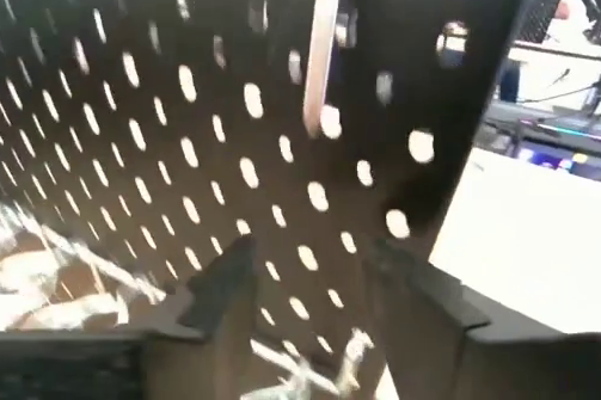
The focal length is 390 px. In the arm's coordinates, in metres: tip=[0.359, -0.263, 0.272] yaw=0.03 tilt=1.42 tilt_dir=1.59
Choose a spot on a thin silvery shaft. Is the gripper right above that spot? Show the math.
Thin silvery shaft: pixel (322, 53)
Spot straight below the gripper: below the image
Error right in the image ≈ -0.003 m
Error up in the image ≈ 0.014 m
Image right, in the arm's axes = (cos(yaw), sin(yaw)) = (cos(0.03), sin(0.03)) = (1.000, 0.030)
Image up, in the arm's axes = (-sin(yaw), cos(yaw)) = (-0.030, 1.000)
Move = error right × image right + error up × image up = -0.003 × (1.000, 0.030) + 0.014 × (-0.030, 1.000) = (-0.003, 0.014) m
Goal = tip + move = (0.359, -0.263) + (-0.003, 0.014) = (0.356, -0.249) m
Distance to move = √((-0.003)² + 0.014²) = 0.014 m
Lined up (within 0.02 m)? 0.014 < 0.02, so yes
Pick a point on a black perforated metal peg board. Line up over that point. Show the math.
Black perforated metal peg board: pixel (164, 125)
Spot straight below the gripper: below the image
Error right in the image ≈ -0.051 m
Error up in the image ≈ 0.041 m
Image right, in the arm's axes = (cos(yaw), sin(yaw)) = (cos(0.03), sin(0.03)) = (1.000, 0.030)
Image up, in the arm's axes = (-sin(yaw), cos(yaw)) = (-0.030, 1.000)
Move = error right × image right + error up × image up = -0.051 × (1.000, 0.030) + 0.041 × (-0.030, 1.000) = (-0.052, 0.039) m
Goal = tip + move = (0.359, -0.263) + (-0.052, 0.039) = (0.307, -0.224) m
Distance to move = √((-0.052)² + 0.039²) = 0.065 m
Lined up before the move (within 0.02 m)? 0.065 ≥ 0.02, so no
